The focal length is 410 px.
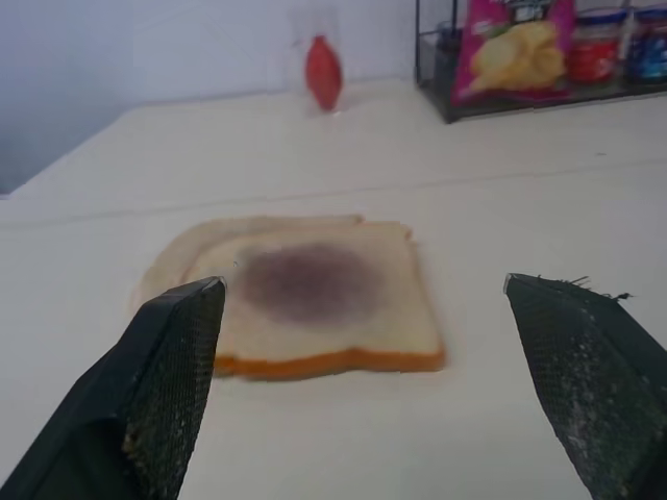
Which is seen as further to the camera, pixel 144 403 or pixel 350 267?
pixel 350 267

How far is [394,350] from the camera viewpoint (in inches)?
7.26

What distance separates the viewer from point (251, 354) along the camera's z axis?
19.1cm

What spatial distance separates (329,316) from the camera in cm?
20.5

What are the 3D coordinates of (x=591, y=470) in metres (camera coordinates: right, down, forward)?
(0.045, 0.038, 0.071)

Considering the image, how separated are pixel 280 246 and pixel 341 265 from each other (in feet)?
0.157

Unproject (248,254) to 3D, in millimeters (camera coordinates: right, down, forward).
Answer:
(-54, 1, 263)

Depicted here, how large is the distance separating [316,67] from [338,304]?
396 millimetres

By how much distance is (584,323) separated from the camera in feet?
0.234

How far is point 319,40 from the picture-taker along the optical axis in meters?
0.507

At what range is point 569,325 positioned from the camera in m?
0.075

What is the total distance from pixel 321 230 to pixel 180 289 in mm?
194

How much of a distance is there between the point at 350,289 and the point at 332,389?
0.180 feet

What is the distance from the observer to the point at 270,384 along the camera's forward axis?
19.4 centimetres

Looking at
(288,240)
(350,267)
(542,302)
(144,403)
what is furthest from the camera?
(288,240)

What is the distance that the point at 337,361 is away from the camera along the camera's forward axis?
18.8 cm

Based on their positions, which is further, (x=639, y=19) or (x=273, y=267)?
(x=639, y=19)

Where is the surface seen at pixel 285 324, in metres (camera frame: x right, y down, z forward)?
(-0.024, 0.036, 0.204)

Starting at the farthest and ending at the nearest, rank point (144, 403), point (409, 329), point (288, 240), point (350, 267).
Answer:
point (288, 240), point (350, 267), point (409, 329), point (144, 403)

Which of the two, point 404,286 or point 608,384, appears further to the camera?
point 404,286

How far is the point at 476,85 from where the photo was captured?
463 millimetres

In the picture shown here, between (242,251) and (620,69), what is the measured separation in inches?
20.23

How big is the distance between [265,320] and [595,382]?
16.1 centimetres
